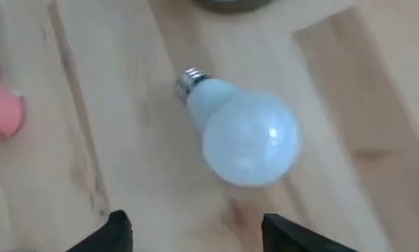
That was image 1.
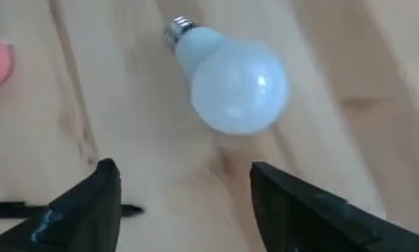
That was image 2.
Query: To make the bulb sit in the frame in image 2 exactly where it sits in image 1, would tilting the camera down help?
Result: No
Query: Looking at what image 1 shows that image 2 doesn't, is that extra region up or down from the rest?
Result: Up
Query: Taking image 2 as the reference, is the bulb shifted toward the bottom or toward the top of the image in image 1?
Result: Toward the bottom
